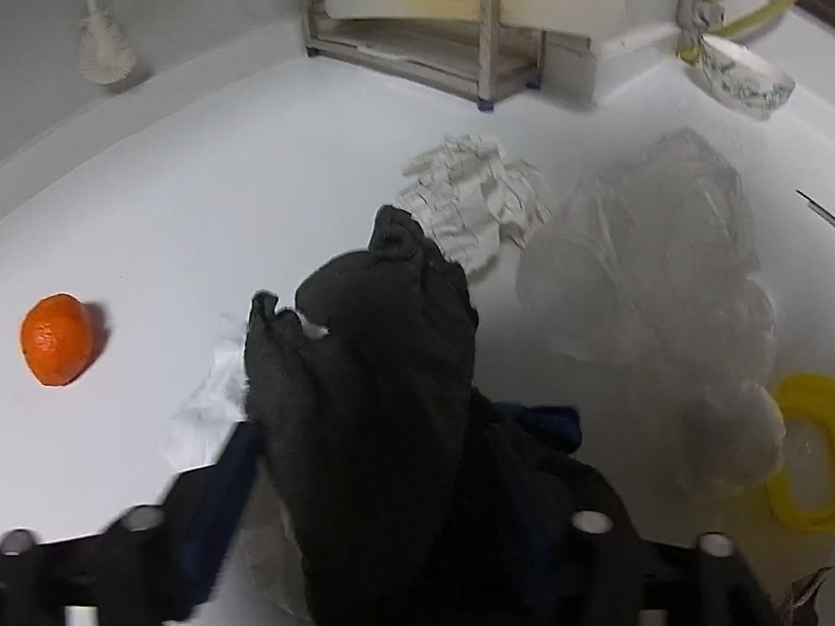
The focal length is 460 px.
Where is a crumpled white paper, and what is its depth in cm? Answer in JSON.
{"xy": [481, 197], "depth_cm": 17.8}
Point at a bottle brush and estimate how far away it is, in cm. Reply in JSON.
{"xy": [95, 6], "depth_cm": 24.2}
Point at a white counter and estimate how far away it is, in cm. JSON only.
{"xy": [147, 234], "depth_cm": 23.8}
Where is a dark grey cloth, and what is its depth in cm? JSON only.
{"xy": [370, 414], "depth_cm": 10.2}
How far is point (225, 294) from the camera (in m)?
0.202
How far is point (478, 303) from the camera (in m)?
0.188
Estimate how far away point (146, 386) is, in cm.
17.4
